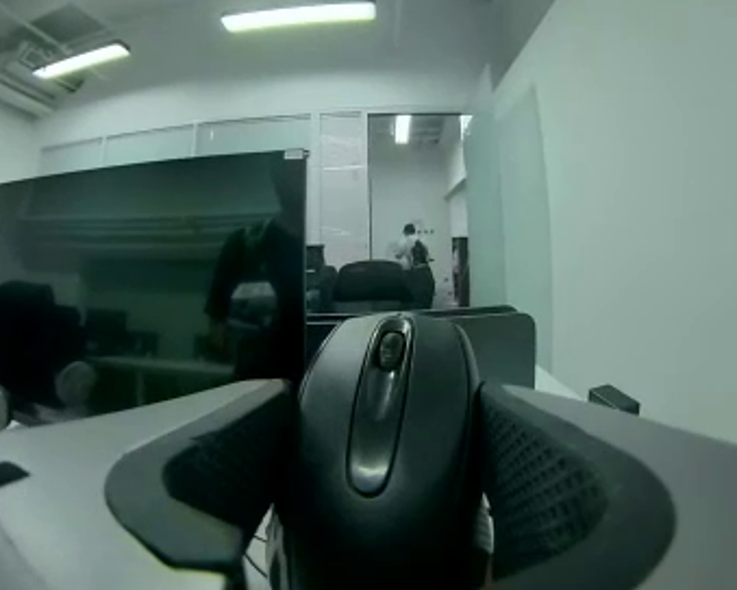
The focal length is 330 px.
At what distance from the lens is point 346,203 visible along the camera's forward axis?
3.10 m

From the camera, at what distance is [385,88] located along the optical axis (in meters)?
2.92

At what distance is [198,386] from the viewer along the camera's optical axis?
0.35 meters

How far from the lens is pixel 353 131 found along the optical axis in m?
2.99

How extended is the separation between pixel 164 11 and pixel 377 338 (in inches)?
182.70

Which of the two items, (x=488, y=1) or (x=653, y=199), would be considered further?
(x=488, y=1)

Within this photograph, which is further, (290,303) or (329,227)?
(329,227)

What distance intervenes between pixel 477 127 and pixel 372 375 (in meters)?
3.09

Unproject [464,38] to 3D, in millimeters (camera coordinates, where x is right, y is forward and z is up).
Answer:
(1057, 2803, 2764)

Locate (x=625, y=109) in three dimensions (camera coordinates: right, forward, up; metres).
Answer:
(1.211, 1.121, 0.803)

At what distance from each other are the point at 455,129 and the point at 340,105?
4.170 feet

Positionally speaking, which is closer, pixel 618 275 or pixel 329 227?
pixel 618 275

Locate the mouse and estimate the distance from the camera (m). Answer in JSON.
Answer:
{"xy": [381, 477], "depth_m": 0.096}

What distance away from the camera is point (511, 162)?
2.38 metres

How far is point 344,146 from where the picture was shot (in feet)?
9.90

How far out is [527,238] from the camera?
227.9cm

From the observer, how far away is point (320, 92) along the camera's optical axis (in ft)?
9.60

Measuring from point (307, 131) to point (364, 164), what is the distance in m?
0.68
